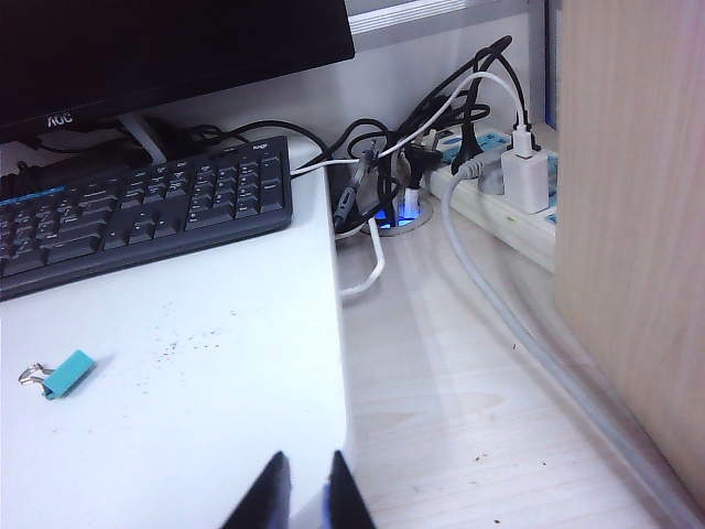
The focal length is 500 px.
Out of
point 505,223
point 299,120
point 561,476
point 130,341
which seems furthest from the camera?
point 299,120

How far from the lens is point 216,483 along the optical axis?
209mm

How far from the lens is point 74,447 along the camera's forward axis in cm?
24.1

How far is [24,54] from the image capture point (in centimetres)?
42.0

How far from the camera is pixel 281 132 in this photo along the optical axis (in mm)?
570

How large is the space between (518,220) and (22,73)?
1.415ft

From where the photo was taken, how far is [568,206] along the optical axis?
279 millimetres

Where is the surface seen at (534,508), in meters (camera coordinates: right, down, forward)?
(0.081, 0.113, 0.232)

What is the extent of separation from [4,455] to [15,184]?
0.36 metres

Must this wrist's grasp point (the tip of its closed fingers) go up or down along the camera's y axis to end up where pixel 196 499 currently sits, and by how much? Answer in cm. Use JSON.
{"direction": "down", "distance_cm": 5.9}

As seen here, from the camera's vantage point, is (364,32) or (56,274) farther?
(364,32)

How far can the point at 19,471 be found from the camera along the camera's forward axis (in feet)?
0.77

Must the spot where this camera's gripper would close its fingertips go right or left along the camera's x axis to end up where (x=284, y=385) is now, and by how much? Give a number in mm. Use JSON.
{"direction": "left", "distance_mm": 28}

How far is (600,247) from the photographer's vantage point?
252 mm

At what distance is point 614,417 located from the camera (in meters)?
0.26

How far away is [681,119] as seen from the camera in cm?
17.2

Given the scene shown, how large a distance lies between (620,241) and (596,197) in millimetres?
26

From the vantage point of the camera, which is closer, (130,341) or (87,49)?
(130,341)

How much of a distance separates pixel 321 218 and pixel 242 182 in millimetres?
78

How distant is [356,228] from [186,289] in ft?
0.49

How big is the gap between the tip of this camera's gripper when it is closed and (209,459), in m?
0.14

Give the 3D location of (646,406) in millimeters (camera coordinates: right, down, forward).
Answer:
(139, 69, 243)

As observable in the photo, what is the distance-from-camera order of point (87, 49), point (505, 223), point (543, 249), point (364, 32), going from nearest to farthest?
point (543, 249), point (505, 223), point (87, 49), point (364, 32)

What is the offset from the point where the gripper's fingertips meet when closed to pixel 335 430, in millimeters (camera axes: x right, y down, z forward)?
(-1, 36, 123)

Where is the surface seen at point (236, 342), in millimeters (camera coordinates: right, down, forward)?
(-69, 45, 282)

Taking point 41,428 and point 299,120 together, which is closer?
point 41,428

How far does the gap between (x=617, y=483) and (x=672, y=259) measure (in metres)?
0.11
